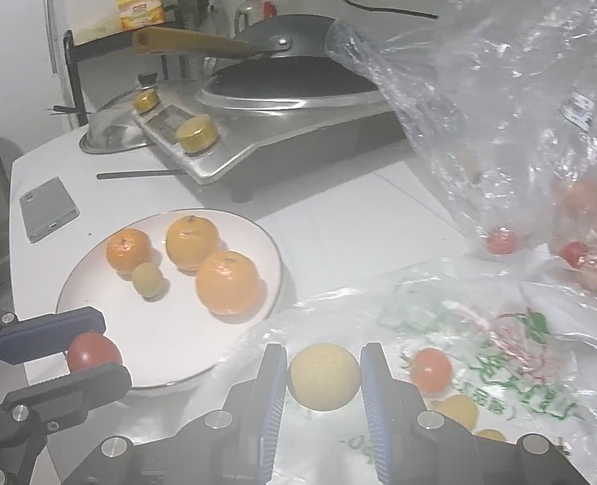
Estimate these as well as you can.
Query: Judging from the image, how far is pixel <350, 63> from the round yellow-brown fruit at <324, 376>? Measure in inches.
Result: Approx. 16.3 inches
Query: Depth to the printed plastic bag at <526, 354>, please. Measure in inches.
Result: Approx. 7.1 inches
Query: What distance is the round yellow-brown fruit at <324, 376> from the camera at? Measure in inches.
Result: Approx. 4.2 inches
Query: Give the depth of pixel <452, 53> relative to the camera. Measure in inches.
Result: Approx. 9.4 inches
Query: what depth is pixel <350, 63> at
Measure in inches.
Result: Approx. 16.2 inches
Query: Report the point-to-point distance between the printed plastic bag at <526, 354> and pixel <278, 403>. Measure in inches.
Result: Approx. 6.9 inches
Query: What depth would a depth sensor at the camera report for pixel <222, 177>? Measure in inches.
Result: Approx. 11.4 inches
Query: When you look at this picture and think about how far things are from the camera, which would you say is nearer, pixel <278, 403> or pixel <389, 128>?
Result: Pixel <278, 403>
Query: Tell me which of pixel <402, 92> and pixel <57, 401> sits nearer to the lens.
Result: Pixel <57, 401>
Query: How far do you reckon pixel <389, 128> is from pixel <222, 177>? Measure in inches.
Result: Approx. 9.9 inches
